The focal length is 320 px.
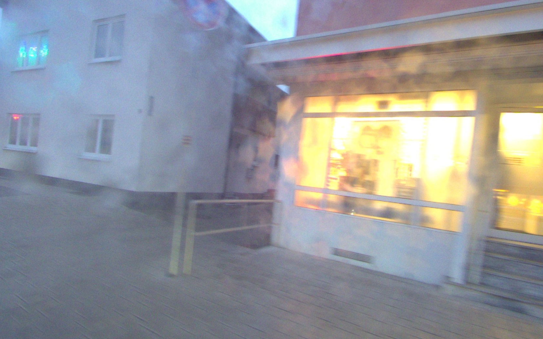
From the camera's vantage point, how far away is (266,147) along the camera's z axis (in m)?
14.7

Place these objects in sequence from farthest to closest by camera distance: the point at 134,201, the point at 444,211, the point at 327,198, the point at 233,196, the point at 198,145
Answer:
1. the point at 233,196
2. the point at 198,145
3. the point at 134,201
4. the point at 327,198
5. the point at 444,211

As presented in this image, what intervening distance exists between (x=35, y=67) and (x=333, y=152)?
11036 mm

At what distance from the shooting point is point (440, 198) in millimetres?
4912

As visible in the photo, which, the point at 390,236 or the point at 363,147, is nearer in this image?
the point at 390,236

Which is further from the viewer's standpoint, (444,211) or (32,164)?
(32,164)

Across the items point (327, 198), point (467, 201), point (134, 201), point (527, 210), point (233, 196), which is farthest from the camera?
point (233, 196)

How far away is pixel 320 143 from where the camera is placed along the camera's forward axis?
19.8 feet

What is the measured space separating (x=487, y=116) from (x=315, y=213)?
127 inches

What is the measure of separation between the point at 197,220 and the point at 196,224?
2.30ft

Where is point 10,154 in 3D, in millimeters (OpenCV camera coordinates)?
(-9463, -537, 11261)

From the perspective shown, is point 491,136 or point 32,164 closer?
point 491,136

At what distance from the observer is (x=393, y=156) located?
5.31 meters

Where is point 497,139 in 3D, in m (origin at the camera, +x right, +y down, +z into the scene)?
(3.77, -0.48, 5.52)

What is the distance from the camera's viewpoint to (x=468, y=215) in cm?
448

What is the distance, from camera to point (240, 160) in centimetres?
1342

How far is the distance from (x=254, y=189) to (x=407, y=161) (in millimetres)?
9336

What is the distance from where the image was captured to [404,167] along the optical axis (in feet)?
17.5

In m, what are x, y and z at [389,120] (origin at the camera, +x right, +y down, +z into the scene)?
(1.94, -0.77, 5.40)

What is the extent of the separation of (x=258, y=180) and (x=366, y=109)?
9.09m

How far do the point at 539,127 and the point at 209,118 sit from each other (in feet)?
28.5

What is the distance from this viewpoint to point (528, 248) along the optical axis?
482cm

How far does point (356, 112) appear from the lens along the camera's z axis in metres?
5.67
